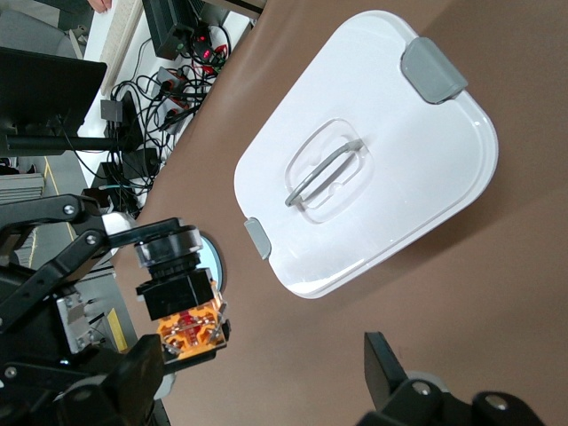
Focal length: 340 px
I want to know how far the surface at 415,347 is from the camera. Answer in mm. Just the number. 525
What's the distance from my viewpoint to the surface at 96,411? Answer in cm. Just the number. 9.5
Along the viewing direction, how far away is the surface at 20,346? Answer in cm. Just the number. 21.2
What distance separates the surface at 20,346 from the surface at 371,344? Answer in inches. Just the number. 8.5
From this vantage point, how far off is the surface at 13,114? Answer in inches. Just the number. 35.3
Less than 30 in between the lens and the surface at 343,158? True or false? True.
